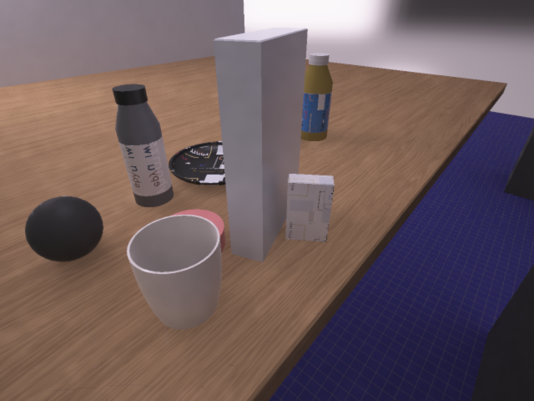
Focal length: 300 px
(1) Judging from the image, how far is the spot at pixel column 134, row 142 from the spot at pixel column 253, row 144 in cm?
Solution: 15.2 cm
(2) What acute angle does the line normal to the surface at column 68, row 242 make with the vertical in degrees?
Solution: 83 degrees
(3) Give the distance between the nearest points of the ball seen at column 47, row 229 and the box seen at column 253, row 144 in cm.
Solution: 11.5 cm
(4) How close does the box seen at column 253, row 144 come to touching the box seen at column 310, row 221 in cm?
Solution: 0.5 cm
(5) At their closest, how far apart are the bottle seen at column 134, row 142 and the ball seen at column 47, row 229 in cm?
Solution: 5.5 cm
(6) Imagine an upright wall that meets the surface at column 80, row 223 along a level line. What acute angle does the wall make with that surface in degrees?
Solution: 29 degrees
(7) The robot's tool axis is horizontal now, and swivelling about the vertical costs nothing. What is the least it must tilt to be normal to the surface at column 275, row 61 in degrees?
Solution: 0 degrees
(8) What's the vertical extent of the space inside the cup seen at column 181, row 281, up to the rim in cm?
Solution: 5.7 cm
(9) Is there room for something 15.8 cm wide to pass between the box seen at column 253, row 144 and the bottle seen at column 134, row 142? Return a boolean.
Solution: false
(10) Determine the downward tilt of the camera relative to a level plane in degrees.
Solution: 33 degrees
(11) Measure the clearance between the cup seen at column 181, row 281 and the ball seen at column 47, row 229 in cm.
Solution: 7.1 cm
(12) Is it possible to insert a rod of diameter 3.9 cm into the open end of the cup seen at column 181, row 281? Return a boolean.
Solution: true
